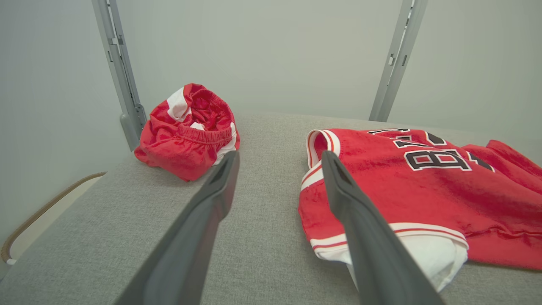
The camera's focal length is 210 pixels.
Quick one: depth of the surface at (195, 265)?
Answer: 62 mm.
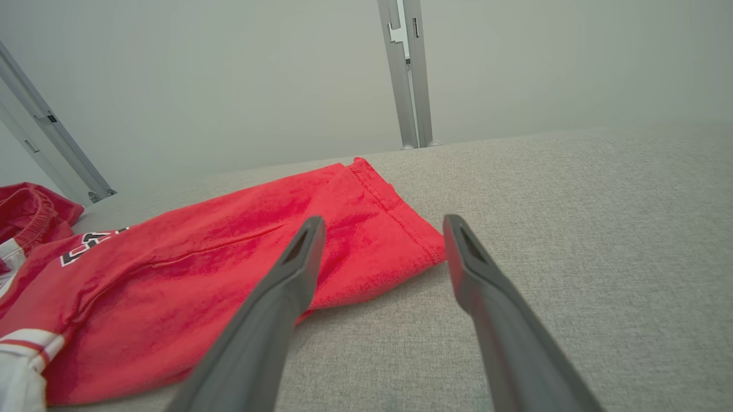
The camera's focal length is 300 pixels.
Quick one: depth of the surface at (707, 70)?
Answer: 520 mm.
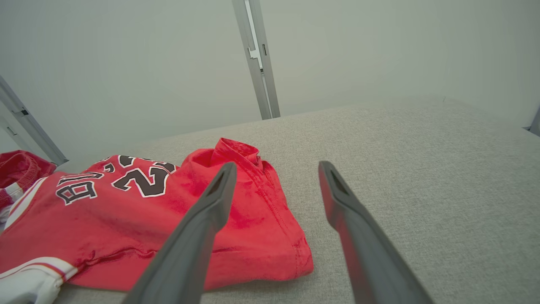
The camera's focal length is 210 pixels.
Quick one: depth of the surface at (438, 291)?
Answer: 159 mm.
